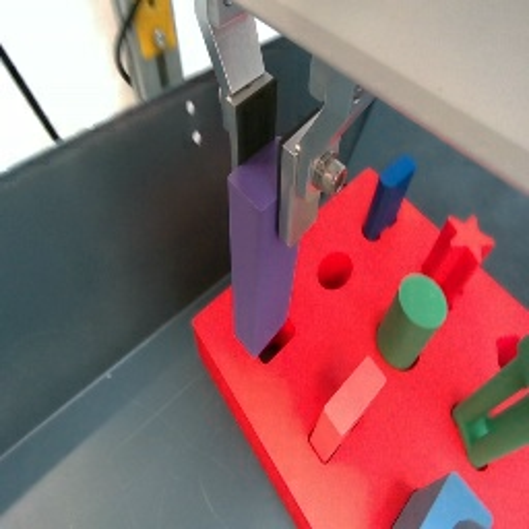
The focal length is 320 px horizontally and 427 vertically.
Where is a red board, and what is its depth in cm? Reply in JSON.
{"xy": [406, 439], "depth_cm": 22.5}
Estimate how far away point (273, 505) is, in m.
0.25
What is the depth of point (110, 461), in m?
0.26
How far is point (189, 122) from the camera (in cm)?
26.0
